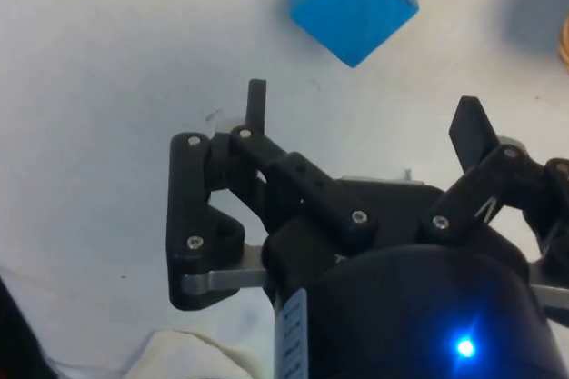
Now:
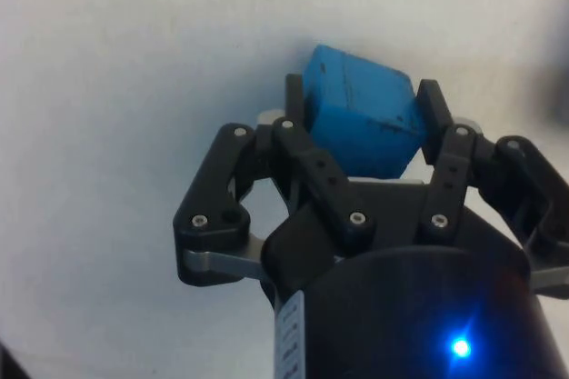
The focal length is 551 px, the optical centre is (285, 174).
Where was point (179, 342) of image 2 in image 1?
[150, 244]
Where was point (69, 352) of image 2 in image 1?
[42, 247]
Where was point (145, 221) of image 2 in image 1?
[129, 110]
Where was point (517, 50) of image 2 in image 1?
out of view
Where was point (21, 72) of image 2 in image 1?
out of view
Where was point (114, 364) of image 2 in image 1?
[85, 263]
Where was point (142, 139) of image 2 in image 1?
[134, 22]
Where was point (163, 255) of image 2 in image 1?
[143, 149]
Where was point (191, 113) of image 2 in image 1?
out of view
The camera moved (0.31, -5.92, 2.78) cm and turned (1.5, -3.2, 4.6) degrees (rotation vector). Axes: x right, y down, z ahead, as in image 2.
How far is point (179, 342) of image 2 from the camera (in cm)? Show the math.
Match in image 1: (150, 244)
Lens distortion: small
With the camera's turn undone = (150, 244) rotated by (-1.5, 3.2, -4.6) degrees = (188, 267)
Parallax in y = 267 - 342 = -75 px
Pixels from centre = 267 - 174 = 93 px
Depth = (focal length * move down - pixels from centre * move ahead) / parallax = (551 * (-5.92) - 93 * 2.78) / (-75) = (-3261.92 - 258.54) / (-75) = -3520.46 / (-75) = 46.9 cm
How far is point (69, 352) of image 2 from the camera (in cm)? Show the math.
Match in image 1: (42, 247)
Lens distortion: small
With the camera's turn undone = (42, 247) rotated by (-1.5, 3.2, -4.6) degrees = (84, 278)
Parallax in y = 278 - 352 = -74 px
Pixels from centre = 278 - 174 = 104 px
Depth = (focal length * move down - pixels from centre * move ahead) / parallax = (551 * (-5.92) - 104 * 2.78) / (-74) = (-3261.92 - 289.12) / (-74) = -3551.04 / (-74) = 48.0 cm
